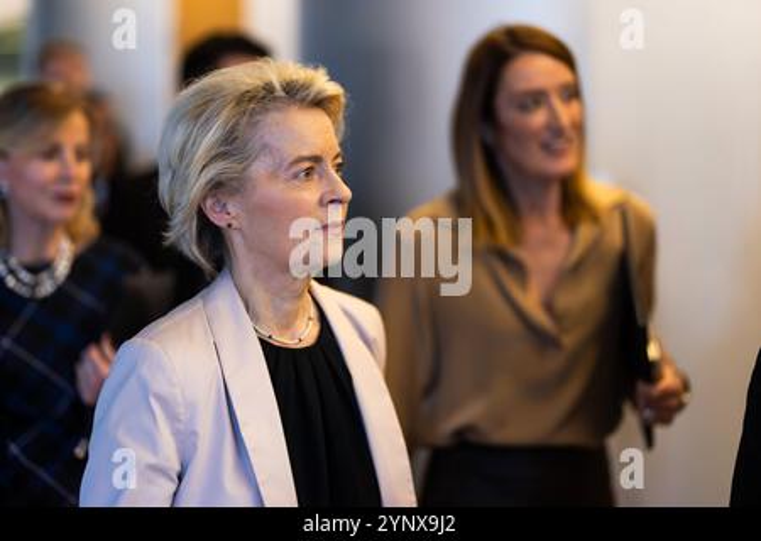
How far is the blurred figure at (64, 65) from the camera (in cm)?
892.0
